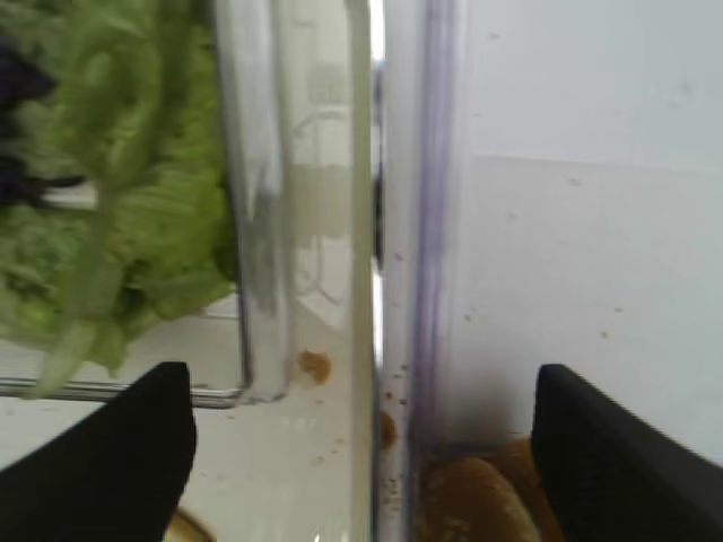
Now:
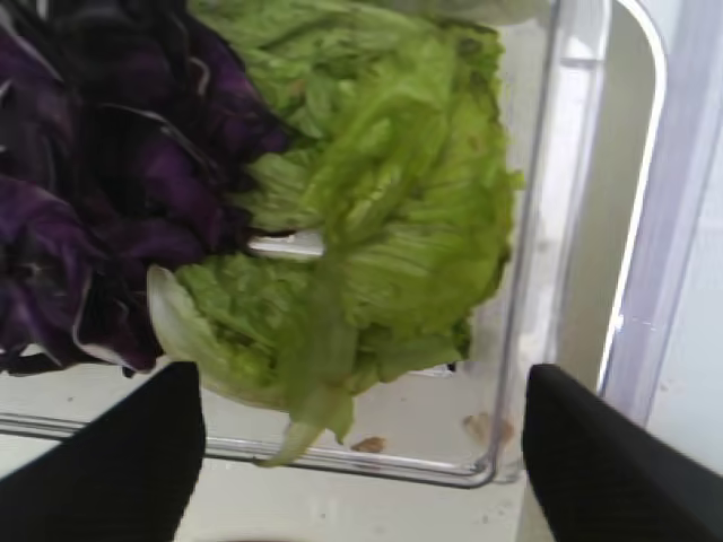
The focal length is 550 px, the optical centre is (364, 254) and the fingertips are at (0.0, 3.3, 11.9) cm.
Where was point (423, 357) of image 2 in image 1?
[198, 292]
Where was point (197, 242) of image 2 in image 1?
out of view
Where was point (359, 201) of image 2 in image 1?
[117, 142]
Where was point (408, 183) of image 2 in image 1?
[156, 119]
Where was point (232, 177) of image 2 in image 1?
out of view
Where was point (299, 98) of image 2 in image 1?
[37, 42]
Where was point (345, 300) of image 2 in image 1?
[110, 240]
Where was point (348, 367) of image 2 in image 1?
[110, 303]
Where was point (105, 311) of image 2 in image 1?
out of view
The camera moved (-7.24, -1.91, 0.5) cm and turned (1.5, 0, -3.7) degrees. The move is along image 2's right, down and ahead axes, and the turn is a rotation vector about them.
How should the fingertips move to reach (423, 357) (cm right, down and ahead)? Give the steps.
Same point in image 1: (198, 292)
Lens distortion: small
Corrected for the turn = (198, 292) rotated by (-1.5, 0, 3.7) degrees = (195, 296)
Parallax in x = 195 - 423 = -228 px
Pixels from centre = 195 - 364 = -169 px
Depth = (focal length × move right - pixels from centre × move ahead) / parallax = (550 × (-7.24) - (-169) × 0.5) / (-228) = (-3982 - (-84.5)) / (-228) = -3897.5 / (-228) = 17.1 cm
Right of the camera = (x - centre x) × depth / focal length = (423 - 364) × 17.1 / 550 = 1.8 cm
Down from the camera = (y - centre y) × depth / focal length = (357 - 254) × 17.1 / 550 = 3.2 cm
Offset = (right, down, depth) - fingertips = (1.8, 3.2, 17.1) - (0.0, 3.3, 11.9) = (1.8, -0.1, 5.2) cm
Between the fingers? no
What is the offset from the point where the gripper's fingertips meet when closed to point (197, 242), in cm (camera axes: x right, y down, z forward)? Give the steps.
Same point in image 1: out of view, so can't triangulate
Depth by eye ≈ 17.7 cm
Right of the camera = (x - centre x) × depth / focal length = (197 - 364) × 17.7 / 550 = -5.4 cm
Down from the camera = (y - centre y) × depth / focal length = (242 - 254) × 17.7 / 550 = -0.4 cm
Offset = (right, down, depth) - fingertips = (-5.4, -0.4, 17.7) - (0.0, 3.3, 11.9) = (-5.4, -3.7, 5.8) cm
Between the fingers? no
